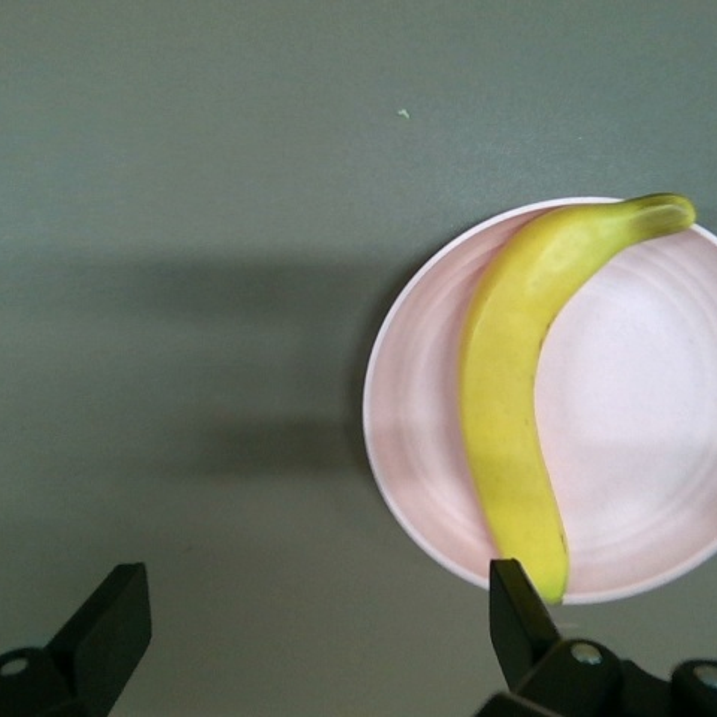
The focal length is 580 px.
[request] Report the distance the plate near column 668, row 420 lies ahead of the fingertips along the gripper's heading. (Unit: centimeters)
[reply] 12 cm
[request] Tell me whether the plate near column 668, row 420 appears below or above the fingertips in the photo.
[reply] above
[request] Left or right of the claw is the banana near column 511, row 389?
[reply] right
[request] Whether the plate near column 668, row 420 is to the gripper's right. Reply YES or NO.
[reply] YES
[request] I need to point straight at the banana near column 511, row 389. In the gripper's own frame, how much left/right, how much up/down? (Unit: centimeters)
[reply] right: 8 cm; up: 4 cm
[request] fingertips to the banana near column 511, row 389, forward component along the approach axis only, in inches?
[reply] 4 in
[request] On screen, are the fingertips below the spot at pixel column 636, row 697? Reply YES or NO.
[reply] NO
